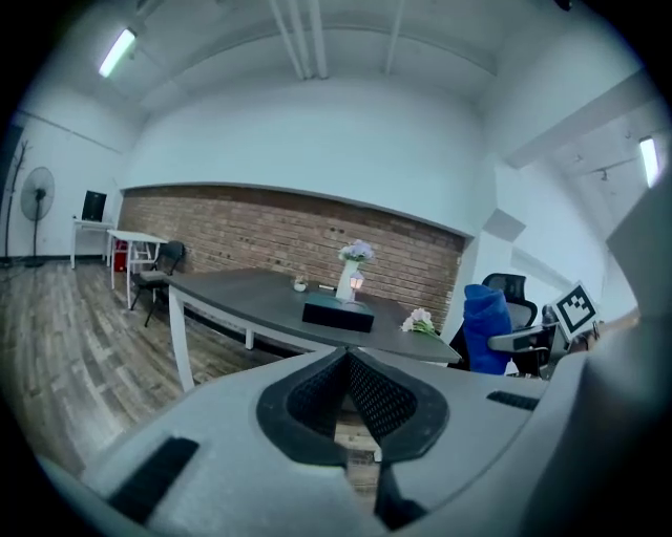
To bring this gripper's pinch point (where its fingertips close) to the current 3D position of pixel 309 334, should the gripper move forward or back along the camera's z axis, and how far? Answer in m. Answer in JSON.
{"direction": "forward", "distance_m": 0.328}

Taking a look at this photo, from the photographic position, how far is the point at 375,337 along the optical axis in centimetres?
50.8

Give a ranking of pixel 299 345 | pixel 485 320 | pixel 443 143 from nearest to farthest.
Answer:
pixel 485 320, pixel 299 345, pixel 443 143

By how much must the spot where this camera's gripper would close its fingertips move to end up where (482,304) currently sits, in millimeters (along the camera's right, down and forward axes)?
(243, 10, 114)

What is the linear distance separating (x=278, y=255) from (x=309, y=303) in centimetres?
87.9

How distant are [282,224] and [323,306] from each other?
974 millimetres

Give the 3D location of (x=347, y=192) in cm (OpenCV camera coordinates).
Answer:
(4.6, -55.4, 107.6)

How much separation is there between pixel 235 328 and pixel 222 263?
628 millimetres

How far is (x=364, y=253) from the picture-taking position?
79.3 centimetres

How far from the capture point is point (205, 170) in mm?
1123

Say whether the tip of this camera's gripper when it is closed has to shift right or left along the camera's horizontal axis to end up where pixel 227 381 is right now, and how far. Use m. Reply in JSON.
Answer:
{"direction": "left", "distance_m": 0.065}

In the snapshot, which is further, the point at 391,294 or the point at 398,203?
the point at 391,294

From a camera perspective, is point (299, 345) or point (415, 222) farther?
point (415, 222)

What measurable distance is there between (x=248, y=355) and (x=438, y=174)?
217.6cm

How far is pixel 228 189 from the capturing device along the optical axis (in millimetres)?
1248

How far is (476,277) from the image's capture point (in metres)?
1.003

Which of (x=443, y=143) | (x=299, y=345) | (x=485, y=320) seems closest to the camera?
(x=485, y=320)

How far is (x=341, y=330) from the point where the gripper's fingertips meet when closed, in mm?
420

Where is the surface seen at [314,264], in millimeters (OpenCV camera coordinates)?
(-206, -35, 1245)

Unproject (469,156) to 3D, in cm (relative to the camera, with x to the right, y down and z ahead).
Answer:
(114.1, -99.7, 99.3)

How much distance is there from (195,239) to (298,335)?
168.4cm

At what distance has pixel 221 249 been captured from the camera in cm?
127.8

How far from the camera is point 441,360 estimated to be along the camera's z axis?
422 millimetres

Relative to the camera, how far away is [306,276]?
4.105ft

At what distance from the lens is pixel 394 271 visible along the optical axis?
48.10 inches

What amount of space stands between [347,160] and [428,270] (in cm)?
107.8
